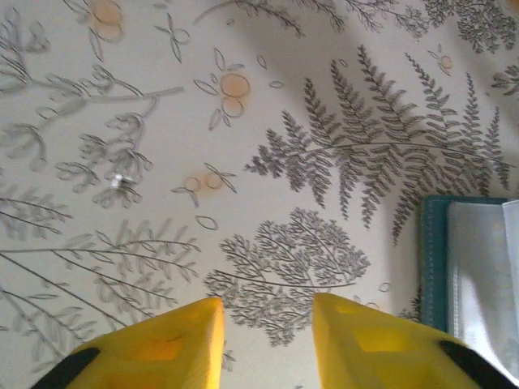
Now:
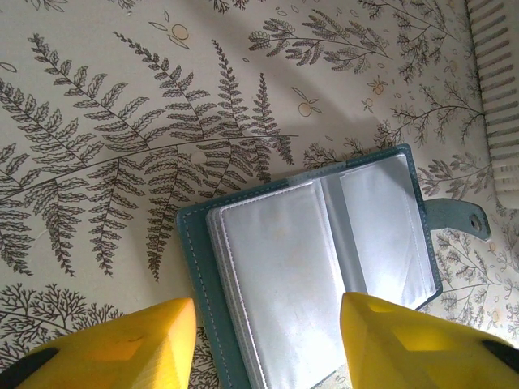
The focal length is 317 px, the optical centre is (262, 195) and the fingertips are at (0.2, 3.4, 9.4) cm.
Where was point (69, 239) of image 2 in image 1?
[350, 191]
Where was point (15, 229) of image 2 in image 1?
[323, 172]
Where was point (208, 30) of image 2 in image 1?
[465, 64]
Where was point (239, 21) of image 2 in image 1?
[489, 62]
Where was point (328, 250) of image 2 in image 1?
out of view
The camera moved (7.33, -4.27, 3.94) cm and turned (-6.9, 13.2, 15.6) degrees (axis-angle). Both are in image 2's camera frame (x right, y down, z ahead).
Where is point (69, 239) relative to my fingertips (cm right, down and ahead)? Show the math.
In image 1: (350, 191)
Lens distortion: small
Corrected for the turn = (350, 191) rotated by (6.9, -13.2, -15.6) degrees = (267, 140)
Disparity in x = 267 - 69 = 198 px
Pixels from centre = 267 - 262 = 5 px
Depth = (focal length · move right - pixels from centre · move ahead) / disparity = (317 · 7.33 - 5 · 3.94) / 198 = (2323.61 - 19.7) / 198 = 2303.91 / 198 = 11.6 cm
Right of the camera = (x - centre x) · depth / focal length = (69 - 262) · 11.6 / 317 = -7.1 cm
Down from the camera = (y - centre y) · depth / focal length = (239 - 195) · 11.6 / 317 = 1.6 cm
From the fingertips = (right, down, depth) - fingertips = (-7.1, 1.6, 11.6) - (0.2, 3.4, 9.4) = (-7.3, -1.8, 2.2) cm
If I closed now, would that point be between the fingertips? no
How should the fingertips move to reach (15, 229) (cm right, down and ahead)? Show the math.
In image 1: (323, 172)
Lens distortion: small
Corrected for the turn = (323, 172) rotated by (6.9, -13.2, -15.6) degrees = (237, 128)
Disparity in x = 237 - 15 = 222 px
Pixels from centre = 237 - 262 = -25 px
Depth = (focal length · move right - pixels from centre · move ahead) / disparity = (317 · 7.33 - (-25) · 3.94) / 222 = (2323.61 - (-98.5)) / 222 = 2422.11 / 222 = 10.9 cm
Right of the camera = (x - centre x) · depth / focal length = (15 - 262) · 10.9 / 317 = -8.5 cm
Down from the camera = (y - centre y) · depth / focal length = (229 - 195) · 10.9 / 317 = 1.2 cm
From the fingertips = (right, down, depth) - fingertips = (-8.5, 1.2, 10.9) - (0.2, 3.4, 9.4) = (-8.7, -2.2, 1.5) cm
If I closed now, would that point be between the fingertips? no
